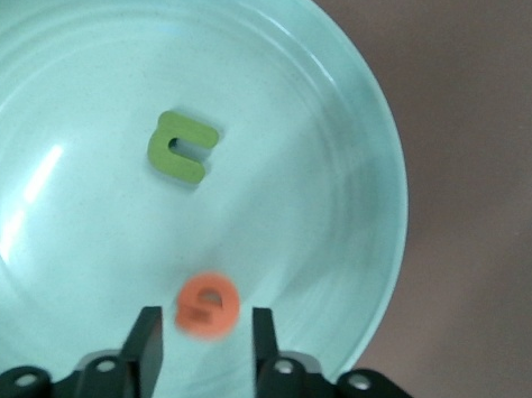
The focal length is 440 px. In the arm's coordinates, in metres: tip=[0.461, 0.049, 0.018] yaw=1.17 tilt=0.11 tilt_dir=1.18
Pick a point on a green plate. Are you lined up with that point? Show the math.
Green plate: pixel (346, 95)
Spot straight below the gripper: (206, 318)
Offset right in the picture ~ 0.054 m
Offset up in the picture ~ 0.090 m
Picture right, in the arm's axes = (cos(yaw), sin(yaw)) = (cos(1.17), sin(1.17)) = (0.390, 0.921)
Picture up, in the arm's axes = (-sin(yaw), cos(yaw)) = (-0.921, 0.390)
Move = offset right * picture right + offset up * picture up = 0.054 * (0.390, 0.921) + 0.090 * (-0.921, 0.390) = (-0.062, 0.085) m
Target = tip + move = (0.461, 0.049) + (-0.062, 0.085) = (0.399, 0.134) m
Distance to move = sqrt((-0.062)**2 + 0.085**2) = 0.105 m
Lined up (within 0.02 m)? 0.105 >= 0.02, so no
